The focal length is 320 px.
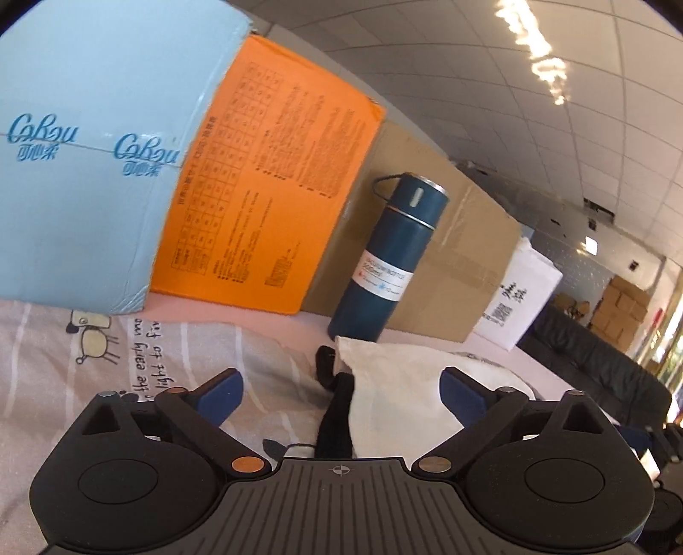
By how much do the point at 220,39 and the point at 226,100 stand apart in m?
0.08

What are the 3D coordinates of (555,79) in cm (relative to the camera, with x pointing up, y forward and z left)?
(177.1, 172.7, -175.0)

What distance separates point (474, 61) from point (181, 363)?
3.26 meters

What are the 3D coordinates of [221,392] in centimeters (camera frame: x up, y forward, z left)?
(-3.8, 11.4, 4.8)

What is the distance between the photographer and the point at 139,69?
0.467ft

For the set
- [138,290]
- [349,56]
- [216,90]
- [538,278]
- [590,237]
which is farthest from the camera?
[590,237]

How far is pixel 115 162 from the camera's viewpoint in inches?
6.65

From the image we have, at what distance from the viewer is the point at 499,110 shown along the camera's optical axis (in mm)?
2869

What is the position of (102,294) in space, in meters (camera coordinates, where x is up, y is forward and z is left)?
(0.000, 0.209, 0.199)

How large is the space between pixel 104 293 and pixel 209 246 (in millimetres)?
126

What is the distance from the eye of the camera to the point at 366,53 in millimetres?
2985

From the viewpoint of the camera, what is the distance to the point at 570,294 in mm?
4880

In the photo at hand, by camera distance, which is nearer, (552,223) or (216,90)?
(216,90)

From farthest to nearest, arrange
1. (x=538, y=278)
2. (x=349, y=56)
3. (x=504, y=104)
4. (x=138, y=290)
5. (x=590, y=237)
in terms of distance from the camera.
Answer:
(x=590, y=237) > (x=349, y=56) > (x=504, y=104) > (x=538, y=278) > (x=138, y=290)

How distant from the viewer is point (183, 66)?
166mm

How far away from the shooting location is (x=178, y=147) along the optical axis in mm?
203

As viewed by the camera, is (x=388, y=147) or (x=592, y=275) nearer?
(x=388, y=147)

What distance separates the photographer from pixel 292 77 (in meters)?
0.27

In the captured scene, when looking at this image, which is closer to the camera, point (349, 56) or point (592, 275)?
point (349, 56)

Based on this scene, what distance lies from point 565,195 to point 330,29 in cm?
412.4

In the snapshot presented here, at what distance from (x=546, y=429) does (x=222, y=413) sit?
0.11 m

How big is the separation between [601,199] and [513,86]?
2.22 metres

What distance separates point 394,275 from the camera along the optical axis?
0.36m
